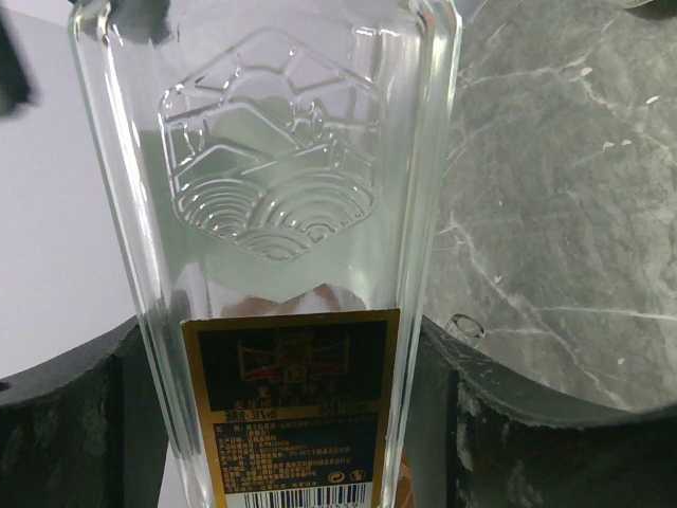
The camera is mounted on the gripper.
### Give the depth of the spot at column 327, row 297 relative to the camera. Use inches. Answer in a sentence.
From the look of it, the spot at column 327, row 297 is 3.6 inches from the camera.

### Which is closer to the camera if you compare the spot at column 16, row 194 and the spot at column 199, row 280? Answer in a sentence.
Weighing the spot at column 16, row 194 against the spot at column 199, row 280 for camera distance, the nearer is the spot at column 199, row 280.

### is the camera less than 4 inches away from the spot at column 267, row 147
(yes/no)
yes

### Can you measure the spot at column 467, row 225 to the spot at column 267, row 147? Use inches. Answer in a sentence.
distance from the spot at column 467, row 225 to the spot at column 267, row 147 is roughly 18.0 inches

### Taking depth into account, what's the distance between the spot at column 16, row 194 and the spot at column 505, row 471? Use inches. Answer in a sentence.
The spot at column 505, row 471 lies at a distance from the spot at column 16, row 194 of about 25.6 inches.

